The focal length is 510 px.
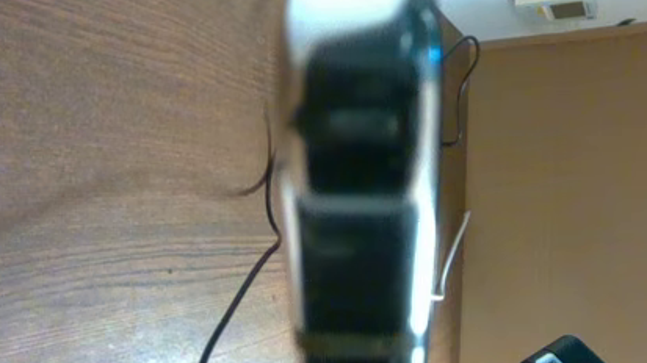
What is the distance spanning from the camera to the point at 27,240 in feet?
1.060

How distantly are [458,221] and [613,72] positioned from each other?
40.6 cm

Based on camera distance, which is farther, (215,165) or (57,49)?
(215,165)

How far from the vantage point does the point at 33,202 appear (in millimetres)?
327

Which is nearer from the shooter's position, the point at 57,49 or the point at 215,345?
the point at 57,49

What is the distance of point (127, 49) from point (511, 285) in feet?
2.766

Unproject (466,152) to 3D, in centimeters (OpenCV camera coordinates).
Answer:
(30.1, -6.1, 104.7)

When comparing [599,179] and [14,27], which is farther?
[599,179]

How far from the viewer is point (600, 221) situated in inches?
35.09

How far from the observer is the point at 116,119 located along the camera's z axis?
0.373 meters

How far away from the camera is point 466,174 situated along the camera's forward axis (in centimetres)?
104.4

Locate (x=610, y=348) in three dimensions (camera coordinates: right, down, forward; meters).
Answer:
(0.526, 0.307, 0.865)

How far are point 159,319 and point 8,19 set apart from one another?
0.224 metres

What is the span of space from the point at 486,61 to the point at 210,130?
2.494 ft

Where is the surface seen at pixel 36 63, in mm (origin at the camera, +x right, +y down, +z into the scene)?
(-170, -71, 329)

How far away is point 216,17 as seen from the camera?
454 mm

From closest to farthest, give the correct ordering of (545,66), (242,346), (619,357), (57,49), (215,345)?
(57,49), (215,345), (242,346), (619,357), (545,66)

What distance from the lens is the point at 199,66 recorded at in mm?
437

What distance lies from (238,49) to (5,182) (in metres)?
0.229

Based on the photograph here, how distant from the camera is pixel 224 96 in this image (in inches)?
18.16

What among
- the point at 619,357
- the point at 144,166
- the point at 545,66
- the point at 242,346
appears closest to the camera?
the point at 144,166

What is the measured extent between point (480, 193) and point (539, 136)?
0.535ft

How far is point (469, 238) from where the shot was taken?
1033mm
